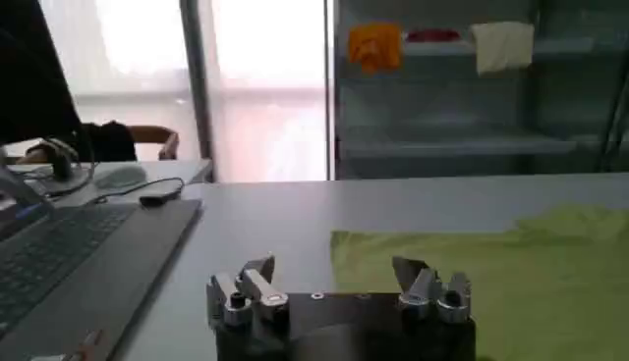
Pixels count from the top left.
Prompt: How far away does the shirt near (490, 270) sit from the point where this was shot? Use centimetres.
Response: 38 cm

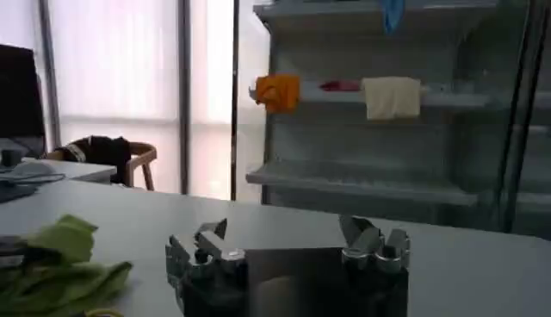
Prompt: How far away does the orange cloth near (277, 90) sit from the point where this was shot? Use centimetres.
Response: 116 cm

